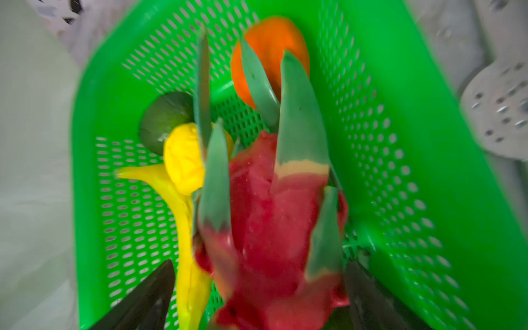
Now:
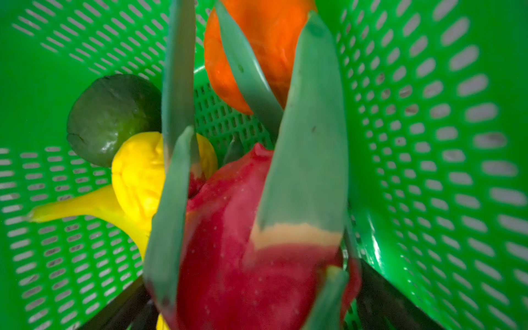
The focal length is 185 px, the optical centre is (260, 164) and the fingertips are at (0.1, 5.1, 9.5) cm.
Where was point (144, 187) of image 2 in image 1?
[184, 154]
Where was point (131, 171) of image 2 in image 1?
[176, 145]
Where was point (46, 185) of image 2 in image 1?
[123, 163]
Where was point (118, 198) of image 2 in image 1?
[166, 165]
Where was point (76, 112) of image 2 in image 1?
[146, 114]
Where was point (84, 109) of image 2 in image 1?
[151, 112]
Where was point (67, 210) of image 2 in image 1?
[135, 172]
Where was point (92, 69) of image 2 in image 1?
[157, 89]
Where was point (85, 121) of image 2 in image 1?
[151, 119]
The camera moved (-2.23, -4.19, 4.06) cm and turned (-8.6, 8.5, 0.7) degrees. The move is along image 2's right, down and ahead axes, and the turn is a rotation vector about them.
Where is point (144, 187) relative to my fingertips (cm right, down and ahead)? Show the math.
Match in image 1: (184, 154)
Lens distortion: small
With the camera's turn undone = (184, 154) rotated by (8.6, -8.5, -0.7) degrees = (147, 125)
Parallax in y = 125 - 187 = -62 px
Pixels from centre = 125 - 164 = -39 px
Depth = (focal length · move down - pixels from centre · move ahead) / parallax = (185 · (-4.19) - (-39) · 4.06) / (-62) = (-775.15 - (-158.34)) / (-62) = -616.81 / (-62) = 9.9 cm
Right of the camera = (x - centre x) · depth / focal length = (144 - 260) · 9.9 / 185 = -6.2 cm
Down from the camera = (y - centre y) · depth / focal length = (187 - 164) · 9.9 / 185 = 1.2 cm
From the fingertips = (right, down, depth) - fingertips = (-6.2, 1.2, 9.9) - (0.1, 5.1, 9.5) = (-6.3, -3.9, 0.4) cm
Is that point where the fingertips would close? no
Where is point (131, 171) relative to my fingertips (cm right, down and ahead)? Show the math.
Match in image 1: (176, 145)
Lens distortion: small
With the camera's turn undone = (176, 145) rotated by (8.6, -8.5, -0.7) degrees = (137, 115)
Parallax in y = 115 - 171 = -56 px
Pixels from centre = 115 - 164 = -49 px
Depth = (focal length · move down - pixels from centre · move ahead) / parallax = (185 · (-4.19) - (-49) · 4.06) / (-56) = (-775.15 - (-198.94)) / (-56) = -576.21 / (-56) = 10.3 cm
Right of the camera = (x - centre x) · depth / focal length = (131 - 260) · 10.3 / 185 = -7.2 cm
Down from the camera = (y - centre y) · depth / focal length = (171 - 164) · 10.3 / 185 = 0.4 cm
From the fingertips = (right, down, depth) - fingertips = (-7.2, 0.4, 10.3) - (0.1, 5.1, 9.5) = (-7.3, -4.7, 0.8) cm
Is that point where the fingertips would close? no
